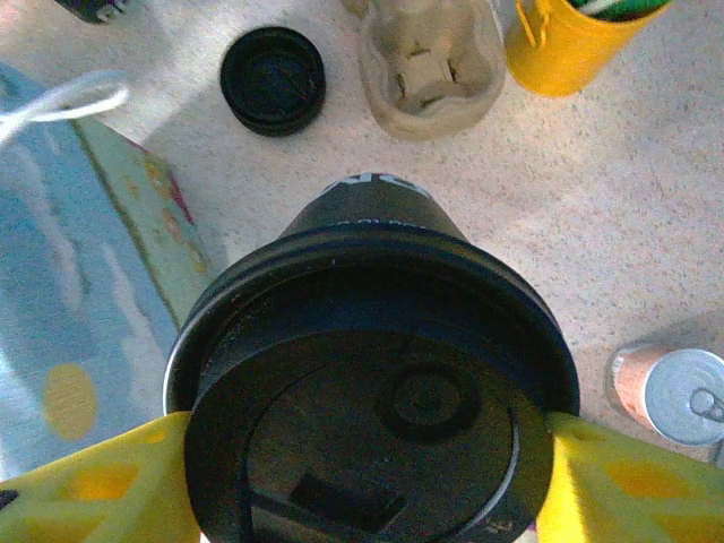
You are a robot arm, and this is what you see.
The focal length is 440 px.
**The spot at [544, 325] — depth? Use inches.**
Somewhere near 3.2 in.

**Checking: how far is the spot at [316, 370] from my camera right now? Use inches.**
It's roughly 2.8 in from the lens.

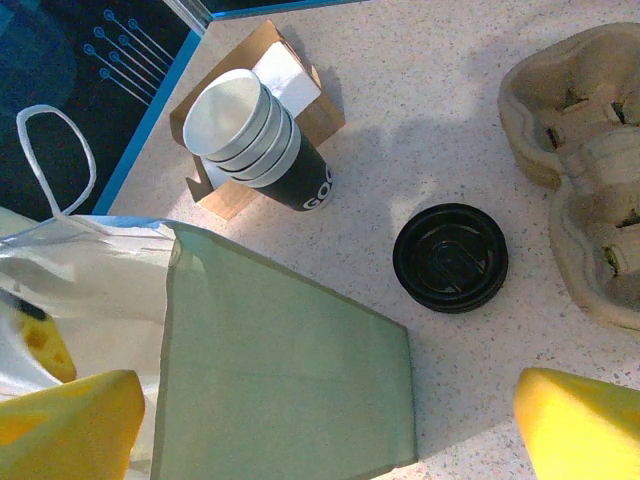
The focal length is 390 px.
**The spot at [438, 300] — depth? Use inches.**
Somewhere near 12.3 in.

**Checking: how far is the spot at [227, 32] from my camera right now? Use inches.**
It's roughly 28.5 in from the lens.

